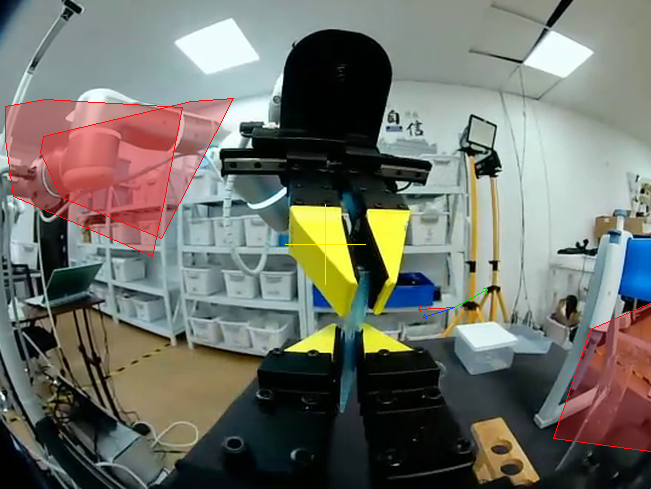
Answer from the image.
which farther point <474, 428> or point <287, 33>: point <287, 33>
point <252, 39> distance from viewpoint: 1.57 m
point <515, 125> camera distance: 1.94 m
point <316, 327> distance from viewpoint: 1.92 m
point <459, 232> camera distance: 1.99 m
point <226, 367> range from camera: 1.80 m
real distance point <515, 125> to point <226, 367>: 3.60 m
